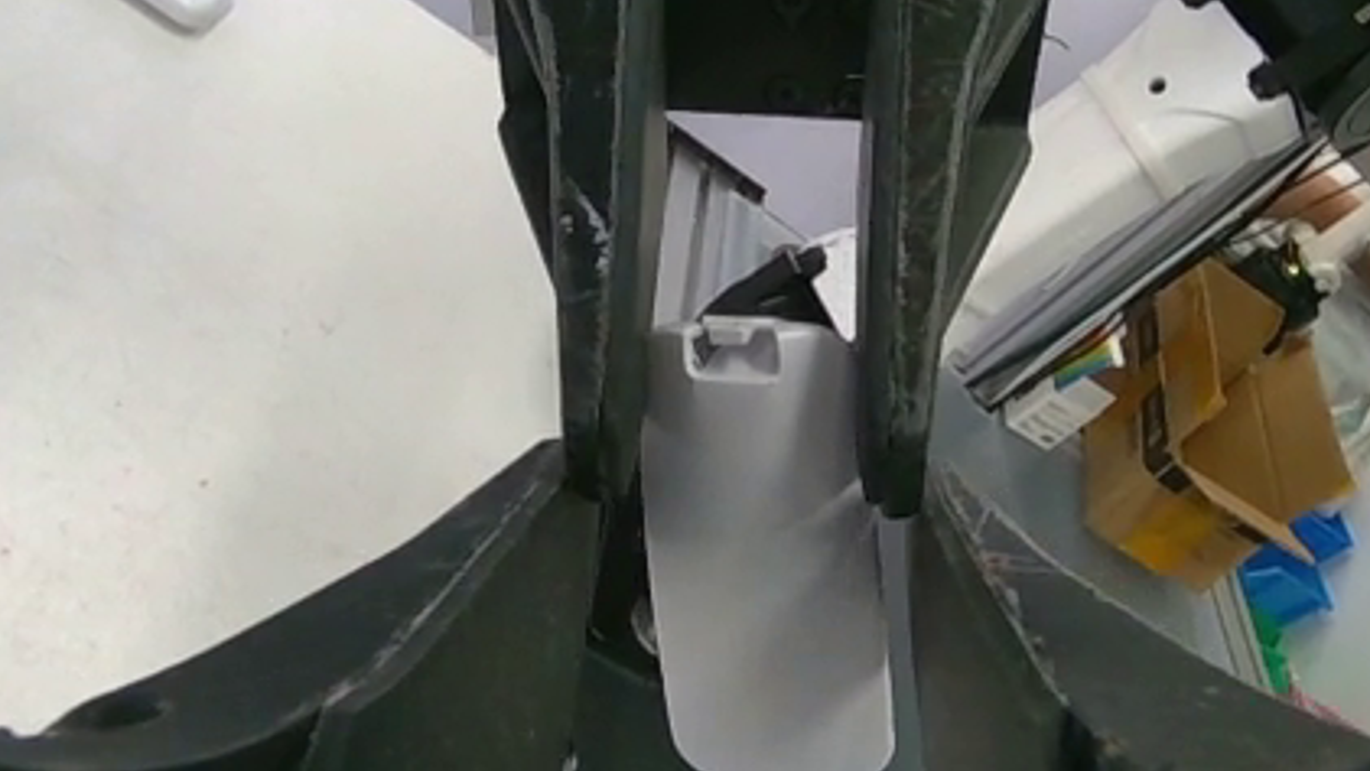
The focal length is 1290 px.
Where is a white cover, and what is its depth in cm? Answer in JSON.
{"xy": [779, 642], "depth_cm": 14.5}
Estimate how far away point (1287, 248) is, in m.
1.493
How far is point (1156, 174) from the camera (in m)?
0.489
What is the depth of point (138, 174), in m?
0.528
